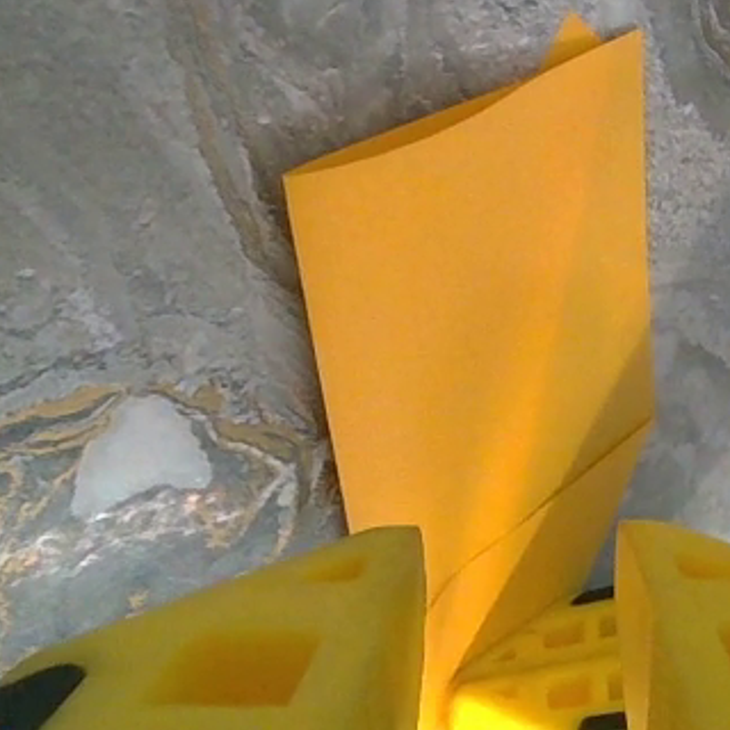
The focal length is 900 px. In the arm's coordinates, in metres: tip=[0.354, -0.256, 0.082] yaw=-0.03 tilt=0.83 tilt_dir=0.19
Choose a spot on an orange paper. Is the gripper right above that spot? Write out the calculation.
Orange paper: pixel (473, 242)
Going straight down, the gripper lands at: (197, 380)
Error right in the picture ≈ 0.058 m
Error up in the picture ≈ 0.010 m
Picture right, in the arm's axes = (cos(yaw), sin(yaw)) = (cos(-0.03), sin(-0.03)) = (1.000, -0.030)
Picture up, in the arm's axes = (-sin(yaw), cos(yaw)) = (0.030, 1.000)
Move = error right × picture right + error up × picture up = 0.058 × (1.000, -0.030) + 0.010 × (0.030, 1.000) = (0.058, 0.008) m
New position = tip + move = (0.354, -0.256) + (0.058, 0.008) = (0.412, -0.248) m
Distance to move = √(0.058² + 0.008²) = 0.059 m
Lined up (within 0.02 m)? 0.059 ≥ 0.02, so no
